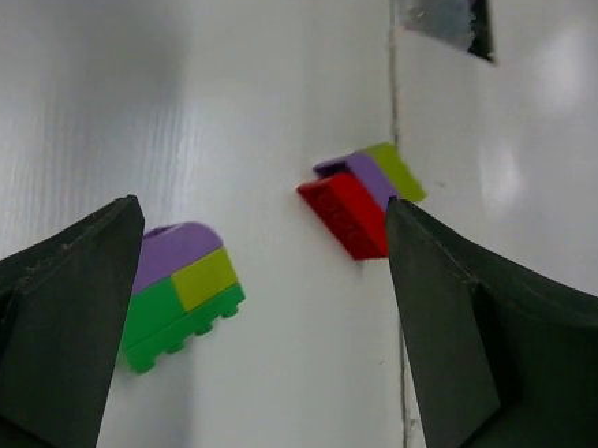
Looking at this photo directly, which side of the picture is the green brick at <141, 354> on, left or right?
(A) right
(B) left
B
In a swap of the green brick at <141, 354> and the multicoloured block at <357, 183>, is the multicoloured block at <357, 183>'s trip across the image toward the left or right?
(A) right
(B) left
B
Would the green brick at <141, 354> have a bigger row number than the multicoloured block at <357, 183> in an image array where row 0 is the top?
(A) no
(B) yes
B
